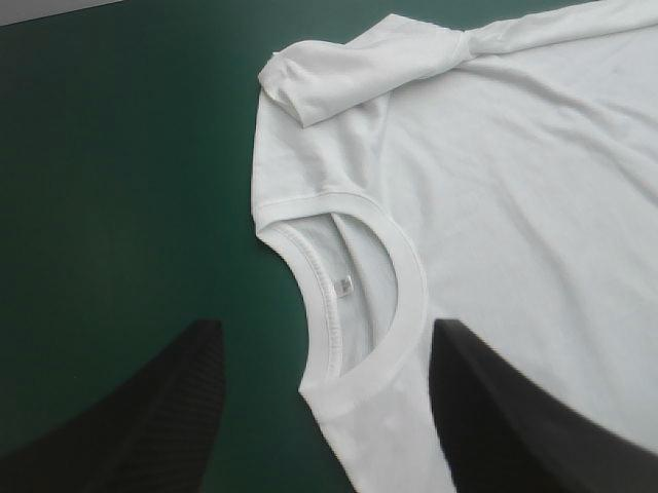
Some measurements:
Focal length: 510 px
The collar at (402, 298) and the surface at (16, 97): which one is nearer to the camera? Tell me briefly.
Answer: That's the collar at (402, 298).
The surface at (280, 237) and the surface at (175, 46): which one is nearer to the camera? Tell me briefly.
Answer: That's the surface at (280, 237).
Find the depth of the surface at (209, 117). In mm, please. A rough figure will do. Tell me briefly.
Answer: 508 mm, roughly.
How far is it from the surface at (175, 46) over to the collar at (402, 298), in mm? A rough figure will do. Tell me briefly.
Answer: Somewhere around 372 mm.
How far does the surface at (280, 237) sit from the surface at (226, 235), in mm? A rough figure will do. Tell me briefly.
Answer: Best guess: 48 mm.
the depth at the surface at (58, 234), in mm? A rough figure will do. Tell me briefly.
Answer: That's 458 mm.
